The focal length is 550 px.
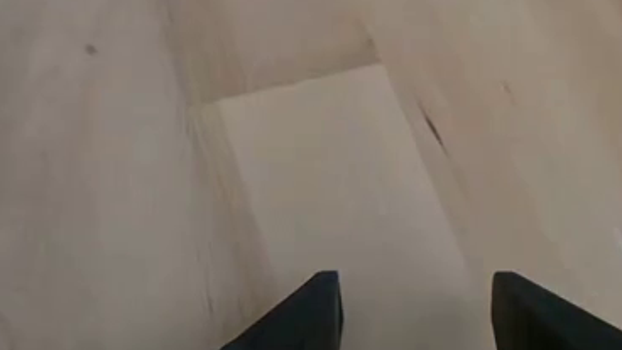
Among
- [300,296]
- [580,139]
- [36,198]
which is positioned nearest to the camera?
[300,296]

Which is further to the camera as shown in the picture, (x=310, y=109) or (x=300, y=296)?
(x=310, y=109)

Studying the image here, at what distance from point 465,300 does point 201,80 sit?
77mm

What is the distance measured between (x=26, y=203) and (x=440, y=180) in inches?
3.45

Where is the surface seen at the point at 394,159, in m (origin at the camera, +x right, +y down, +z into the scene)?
(0.020, -0.004, 0.128)

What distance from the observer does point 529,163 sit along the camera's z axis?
13.2 centimetres

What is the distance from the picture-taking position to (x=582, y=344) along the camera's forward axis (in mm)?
70

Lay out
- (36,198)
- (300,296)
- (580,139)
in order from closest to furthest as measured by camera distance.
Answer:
(300,296) → (36,198) → (580,139)

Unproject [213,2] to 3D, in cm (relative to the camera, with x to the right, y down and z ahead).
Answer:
(-2.2, -4.1, 13.5)

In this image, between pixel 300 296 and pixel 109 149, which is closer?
pixel 300 296

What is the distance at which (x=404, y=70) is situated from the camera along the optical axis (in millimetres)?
136

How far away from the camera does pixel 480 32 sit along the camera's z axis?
14.3 centimetres

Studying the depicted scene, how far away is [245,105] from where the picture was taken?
12.7 cm

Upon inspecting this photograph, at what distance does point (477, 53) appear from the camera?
14.1 cm

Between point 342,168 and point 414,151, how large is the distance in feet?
0.060

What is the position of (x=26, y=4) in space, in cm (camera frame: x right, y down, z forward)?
(-6.1, -3.7, 12.8)

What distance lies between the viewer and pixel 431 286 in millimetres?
119

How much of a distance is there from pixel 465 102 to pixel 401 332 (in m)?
0.059

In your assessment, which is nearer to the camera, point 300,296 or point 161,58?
point 300,296

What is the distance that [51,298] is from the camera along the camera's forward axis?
109mm

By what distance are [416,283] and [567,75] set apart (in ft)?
0.238

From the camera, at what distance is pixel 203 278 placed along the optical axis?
0.114 meters

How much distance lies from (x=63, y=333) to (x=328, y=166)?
0.062 m
